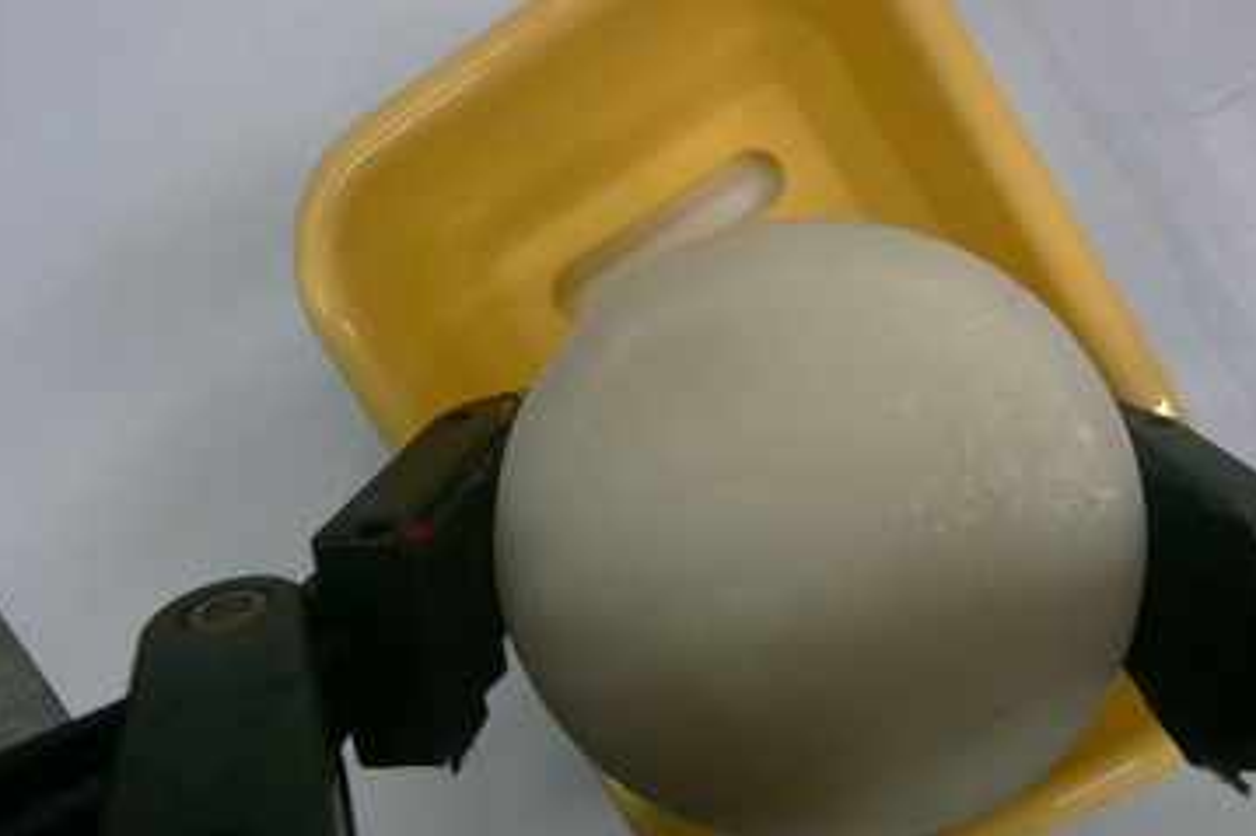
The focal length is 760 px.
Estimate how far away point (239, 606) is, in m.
0.064
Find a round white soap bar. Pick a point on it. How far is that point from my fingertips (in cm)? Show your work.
Where the fingertips would meet: pixel (792, 470), depth: about 11.4 cm
Round white soap bar: pixel (823, 508), depth: about 6.7 cm
Ahead = object depth - fingertip depth = 6.7 - 11.4 = -4.7 cm
Right of the fingertips: about -0.1 cm
Down from the fingertips: about 0.0 cm
Distance = sqrt(ahead^2 + right^2 + down^2) = sqrt((-4.7)^2 + (-0.1)^2 + 0.0^2) = 4.7 cm
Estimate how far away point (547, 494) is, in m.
0.072
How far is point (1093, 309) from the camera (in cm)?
9.7
